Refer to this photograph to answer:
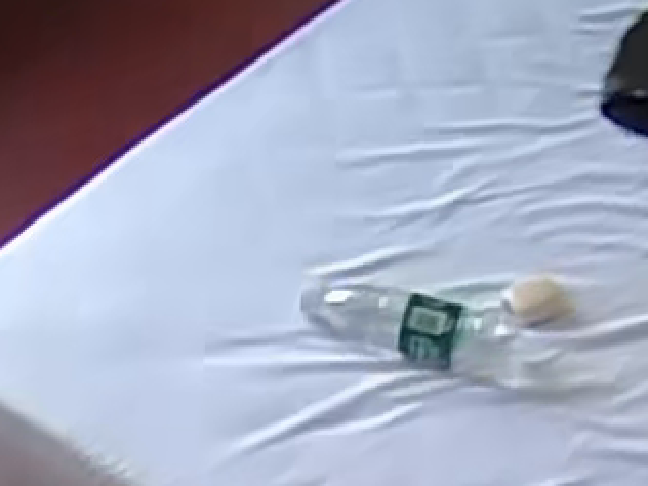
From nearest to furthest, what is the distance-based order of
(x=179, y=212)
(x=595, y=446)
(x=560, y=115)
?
(x=595, y=446)
(x=179, y=212)
(x=560, y=115)

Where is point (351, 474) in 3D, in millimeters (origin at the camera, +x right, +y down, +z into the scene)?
(25, 204, 1197)

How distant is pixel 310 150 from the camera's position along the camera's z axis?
145.6 centimetres

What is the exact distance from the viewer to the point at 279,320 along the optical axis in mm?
1306

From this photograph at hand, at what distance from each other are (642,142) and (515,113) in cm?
14.9

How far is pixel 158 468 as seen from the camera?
1.209 m

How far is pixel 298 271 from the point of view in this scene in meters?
1.347

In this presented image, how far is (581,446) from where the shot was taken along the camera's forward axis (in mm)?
1241

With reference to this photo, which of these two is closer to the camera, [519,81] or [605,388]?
[605,388]

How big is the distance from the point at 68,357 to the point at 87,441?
0.079 m

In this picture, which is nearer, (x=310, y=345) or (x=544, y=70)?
(x=310, y=345)

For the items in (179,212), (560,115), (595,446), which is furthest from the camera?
(560,115)

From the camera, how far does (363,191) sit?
4.695ft

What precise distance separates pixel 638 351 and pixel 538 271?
0.438 feet

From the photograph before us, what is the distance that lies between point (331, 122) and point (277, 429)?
380 millimetres

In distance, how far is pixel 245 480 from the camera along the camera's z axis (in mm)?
1204

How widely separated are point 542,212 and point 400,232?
15.9 cm

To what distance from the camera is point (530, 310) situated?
51.87 inches

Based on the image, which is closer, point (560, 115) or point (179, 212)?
point (179, 212)

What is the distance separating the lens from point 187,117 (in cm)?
145.6

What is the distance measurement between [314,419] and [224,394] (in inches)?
3.38

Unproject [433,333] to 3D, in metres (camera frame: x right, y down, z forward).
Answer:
(0.102, 0.083, 1.241)

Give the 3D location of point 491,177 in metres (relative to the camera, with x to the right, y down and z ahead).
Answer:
(0.183, -0.072, 1.460)
